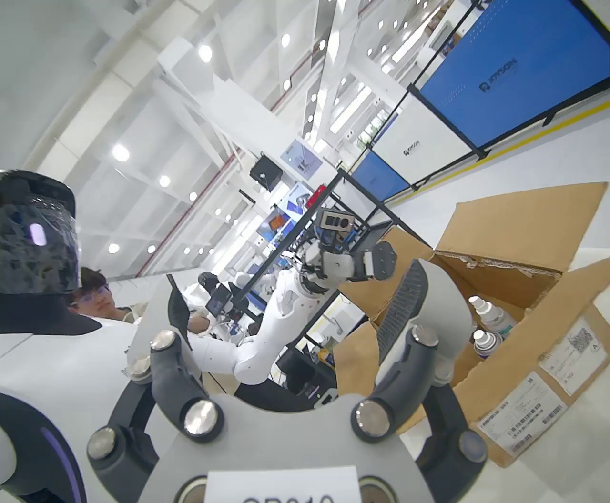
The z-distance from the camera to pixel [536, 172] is 148 cm.
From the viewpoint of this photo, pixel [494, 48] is 150 cm away.
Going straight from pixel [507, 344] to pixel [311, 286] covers 29 cm.
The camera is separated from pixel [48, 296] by 36 cm.
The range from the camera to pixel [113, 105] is 393 cm.
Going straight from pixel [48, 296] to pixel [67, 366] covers 14 cm.
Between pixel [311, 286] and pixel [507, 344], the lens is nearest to pixel [507, 344].
